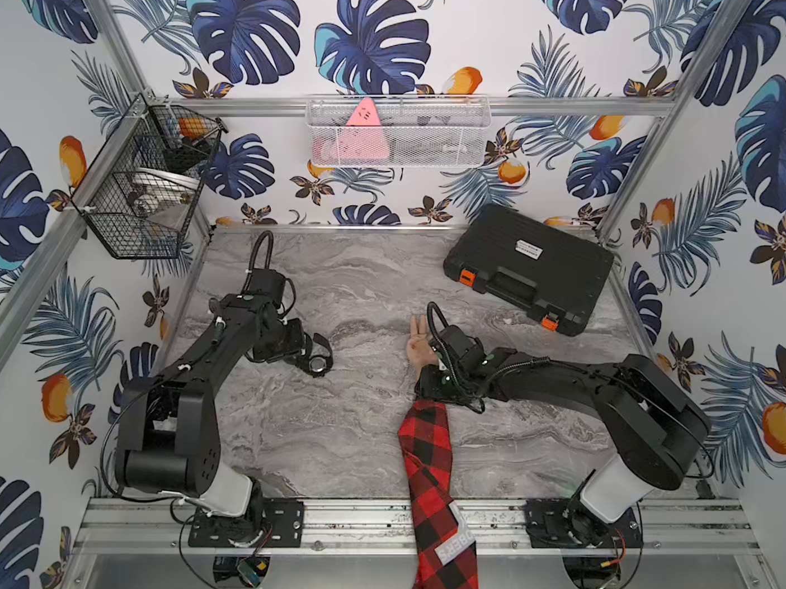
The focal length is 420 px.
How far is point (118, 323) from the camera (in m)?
0.87
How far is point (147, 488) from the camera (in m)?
0.46
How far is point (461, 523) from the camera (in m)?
0.74
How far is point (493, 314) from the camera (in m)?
1.05
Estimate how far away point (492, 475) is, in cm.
81.8
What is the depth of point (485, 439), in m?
0.86
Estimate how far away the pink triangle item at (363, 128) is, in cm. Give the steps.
Physical size ≈ 13.3 cm
Endpoints: (363, 98), (363, 159)
Size in pixels = 159 - 98 = 61 px
Depth = focal length × physical size / size in pixels = 420 × 13.3 / 61 = 91.6 cm
